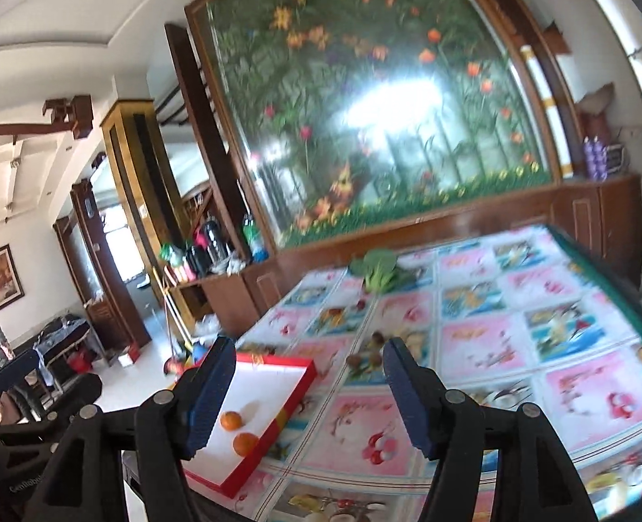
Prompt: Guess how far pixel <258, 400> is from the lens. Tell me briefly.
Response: Close to 0.40 m.

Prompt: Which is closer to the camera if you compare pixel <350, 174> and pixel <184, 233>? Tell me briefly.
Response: Pixel <350, 174> is nearer the lens.

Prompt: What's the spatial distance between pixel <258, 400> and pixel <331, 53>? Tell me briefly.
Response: Around 1.68 m, point to point.

